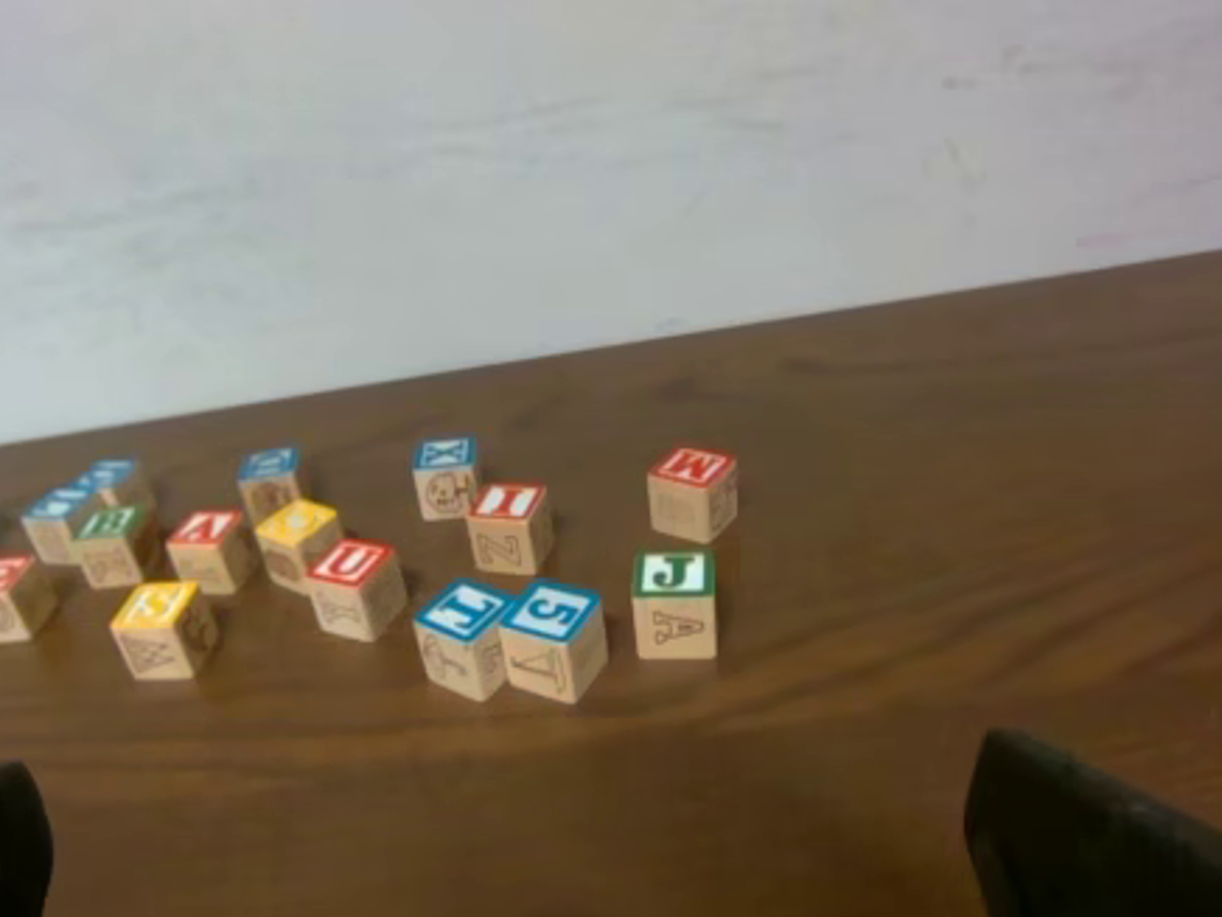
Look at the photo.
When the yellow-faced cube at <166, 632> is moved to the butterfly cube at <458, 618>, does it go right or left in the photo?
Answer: right
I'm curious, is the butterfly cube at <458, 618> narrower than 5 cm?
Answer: yes
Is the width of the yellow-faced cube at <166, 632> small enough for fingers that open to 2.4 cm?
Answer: no
